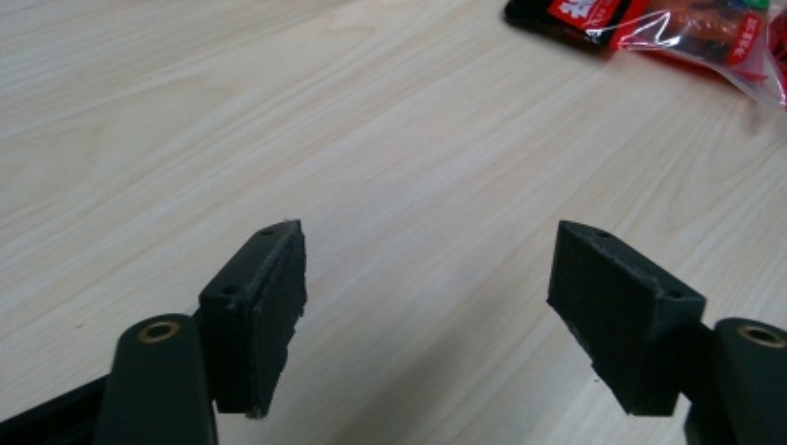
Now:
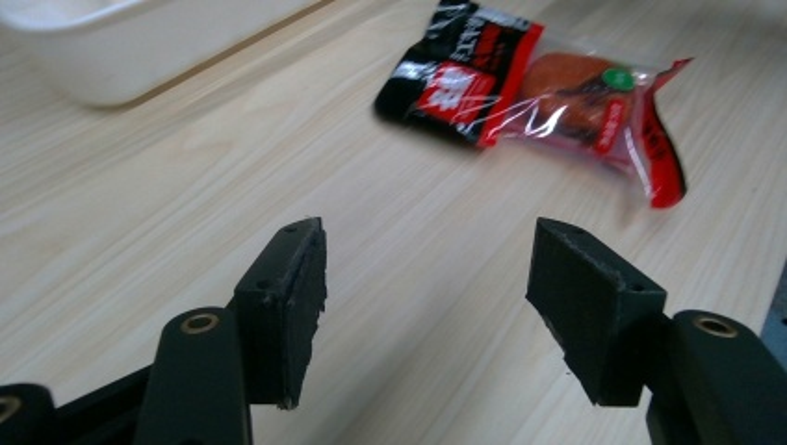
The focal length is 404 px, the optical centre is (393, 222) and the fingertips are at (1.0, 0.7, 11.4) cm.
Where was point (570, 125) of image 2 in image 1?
[700, 38]
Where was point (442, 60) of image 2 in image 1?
out of view
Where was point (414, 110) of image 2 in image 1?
[547, 15]
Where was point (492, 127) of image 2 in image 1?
[623, 34]
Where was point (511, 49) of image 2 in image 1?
out of view
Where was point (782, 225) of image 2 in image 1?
out of view
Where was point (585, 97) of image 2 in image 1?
[719, 11]
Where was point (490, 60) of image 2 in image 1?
out of view
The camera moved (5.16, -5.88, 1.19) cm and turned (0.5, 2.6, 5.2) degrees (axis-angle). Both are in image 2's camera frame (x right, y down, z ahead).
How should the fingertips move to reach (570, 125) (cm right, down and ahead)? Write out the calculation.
Match in image 1: (700, 38)
Lens distortion: small
With the camera's turn undone = (700, 38) rotated by (-0.5, -2.6, -5.2) degrees = (654, 23)
Disparity in y = 23 - 125 = -102 px
Pixels from centre = 23 - 222 = -199 px
Depth = (focal length * move down - pixels from centre * move ahead) / disparity = (404 * (-5.88) - (-199) * 1.19) / (-102) = (-2375.52 - (-236.81)) / (-102) = -2138.71 / (-102) = 21.0 cm
Right of the camera = (x - centre x) * depth / focal length = (570 - 393) * 21.0 / 404 = 9.2 cm
Down from the camera = (y - centre y) * depth / focal length = (125 - 222) * 21.0 / 404 = -5.0 cm
From the fingertips = (right, down, depth) - fingertips = (9.2, -5.0, 21.0) - (1.0, 0.7, 11.4) = (8.2, -5.7, 9.6) cm
Between the fingers? no
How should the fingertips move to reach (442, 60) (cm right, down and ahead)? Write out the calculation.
Match in image 1: out of view, so can't triangulate
Estimated depth ~ 23.3 cm
Right of the camera = (x - centre x) * depth / focal length = (442 - 393) * 23.3 / 404 = 2.8 cm
Down from the camera = (y - centre y) * depth / focal length = (60 - 222) * 23.3 / 404 = -9.3 cm
From the fingertips = (right, down, depth) - fingertips = (2.8, -9.3, 23.3) - (1.0, 0.7, 11.4) = (1.8, -10.0, 11.9) cm
Between the fingers? no
